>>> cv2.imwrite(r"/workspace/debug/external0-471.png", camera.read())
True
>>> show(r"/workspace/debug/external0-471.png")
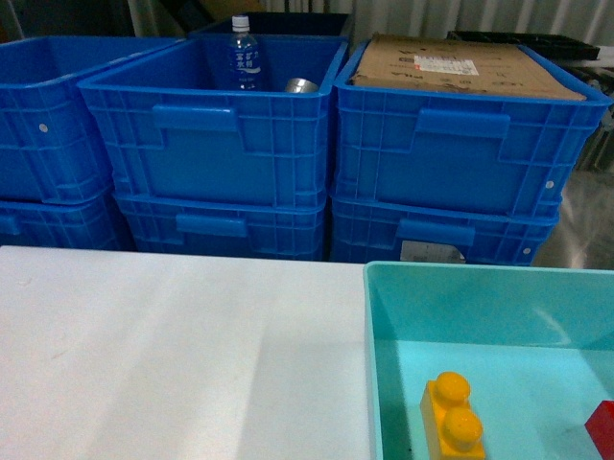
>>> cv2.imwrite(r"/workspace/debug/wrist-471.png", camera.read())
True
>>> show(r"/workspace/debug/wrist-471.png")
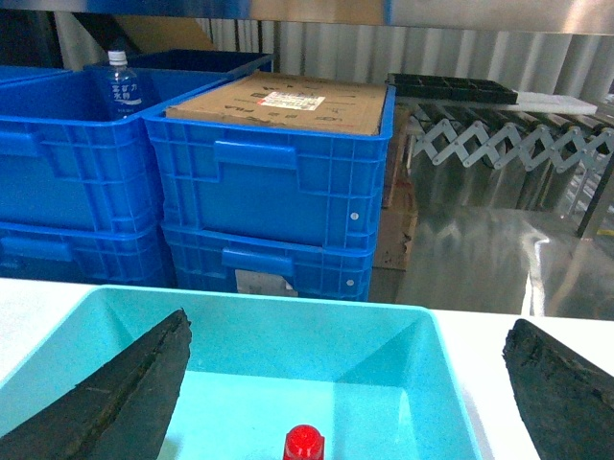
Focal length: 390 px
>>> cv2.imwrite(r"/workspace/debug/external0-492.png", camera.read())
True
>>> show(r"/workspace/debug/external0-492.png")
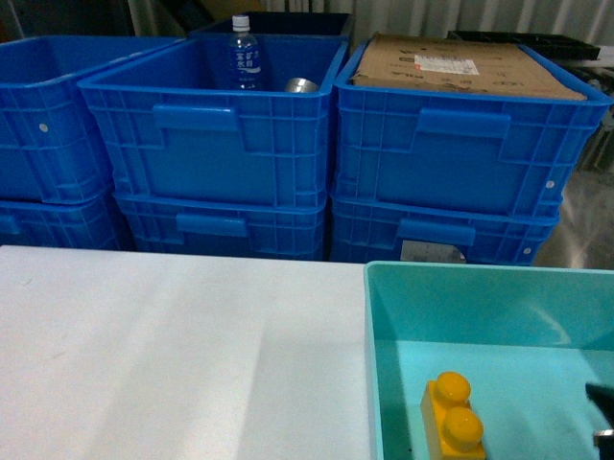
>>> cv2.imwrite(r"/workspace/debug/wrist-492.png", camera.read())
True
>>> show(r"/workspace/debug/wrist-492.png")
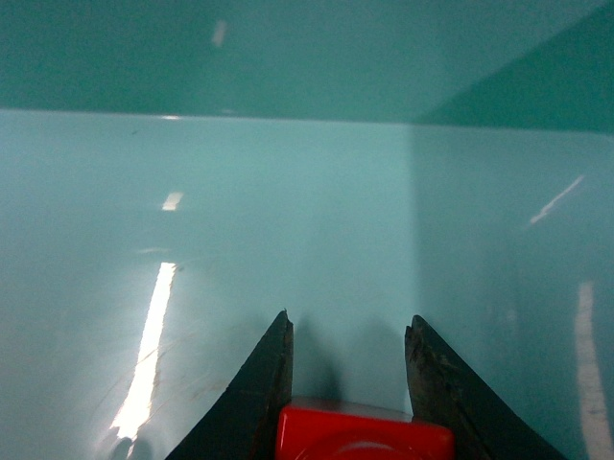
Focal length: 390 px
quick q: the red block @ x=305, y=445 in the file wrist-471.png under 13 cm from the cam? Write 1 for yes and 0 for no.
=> 0
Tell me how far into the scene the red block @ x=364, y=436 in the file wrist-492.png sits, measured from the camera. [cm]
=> Approximately 7.1 cm
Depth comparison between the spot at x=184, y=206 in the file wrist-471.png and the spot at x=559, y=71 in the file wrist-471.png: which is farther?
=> The spot at x=559, y=71 in the file wrist-471.png
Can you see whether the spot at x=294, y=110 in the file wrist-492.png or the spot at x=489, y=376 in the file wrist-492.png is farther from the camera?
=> The spot at x=294, y=110 in the file wrist-492.png
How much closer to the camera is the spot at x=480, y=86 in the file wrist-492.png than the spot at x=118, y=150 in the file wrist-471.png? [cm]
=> 36.3 cm
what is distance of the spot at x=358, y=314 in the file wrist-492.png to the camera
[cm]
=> Approximately 11.3 cm
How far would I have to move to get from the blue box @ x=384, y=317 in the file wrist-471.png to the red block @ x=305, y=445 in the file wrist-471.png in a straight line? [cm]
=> Approximately 12.8 cm
